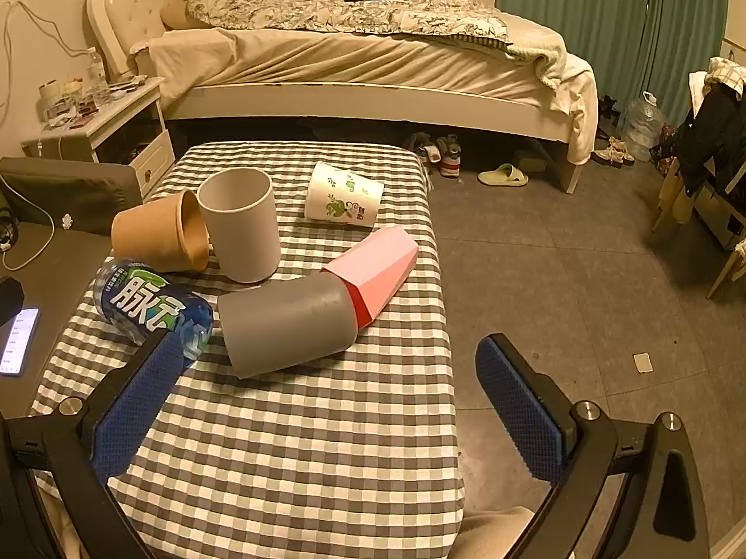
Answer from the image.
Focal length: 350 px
- Suppose a tracker confused the two and placed the brown paper cup located at (x=163, y=231) at the grey cup located at (x=289, y=324)'s location. In the image, is its error toward the left or right?
- right
- With the origin at the brown paper cup located at (x=163, y=231) and x increasing to the right in the image, is the grey cup located at (x=289, y=324)'s x coordinate negative or positive?
- positive
- Shifting my gaze from the white patterned cup located at (x=346, y=193) to the blue-labelled plastic bottle located at (x=154, y=304) in this shot, do my eyes move left or right?
- left
- Viewed from the camera, which direction does the pink cup located at (x=377, y=273) move if it trades places with the blue-labelled plastic bottle located at (x=154, y=304): right or left?
- left
